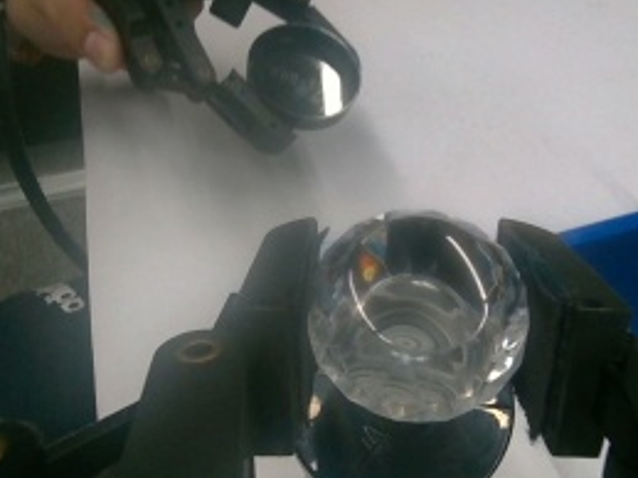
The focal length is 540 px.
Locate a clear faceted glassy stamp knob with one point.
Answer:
(415,309)

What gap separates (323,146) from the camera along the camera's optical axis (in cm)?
31.9

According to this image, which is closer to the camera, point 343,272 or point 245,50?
point 343,272

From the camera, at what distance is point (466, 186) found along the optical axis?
0.967 feet

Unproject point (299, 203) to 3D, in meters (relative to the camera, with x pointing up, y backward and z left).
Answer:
(0.019, -0.288, 0.010)

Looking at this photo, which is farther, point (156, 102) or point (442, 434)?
point (156, 102)

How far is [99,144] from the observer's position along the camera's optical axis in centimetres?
32.3

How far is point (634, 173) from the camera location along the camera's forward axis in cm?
30.0

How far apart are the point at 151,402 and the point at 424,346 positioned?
40 mm

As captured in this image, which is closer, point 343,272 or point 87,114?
point 343,272

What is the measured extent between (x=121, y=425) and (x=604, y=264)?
23.0 centimetres

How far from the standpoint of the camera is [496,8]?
0.435 metres

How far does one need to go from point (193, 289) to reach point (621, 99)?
305mm

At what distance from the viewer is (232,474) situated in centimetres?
5.3

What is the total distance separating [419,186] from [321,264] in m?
0.213

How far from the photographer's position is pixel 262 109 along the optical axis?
0.794 feet

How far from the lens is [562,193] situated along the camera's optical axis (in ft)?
0.950

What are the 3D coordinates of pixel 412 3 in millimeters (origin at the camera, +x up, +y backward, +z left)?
(195, -441, -78)
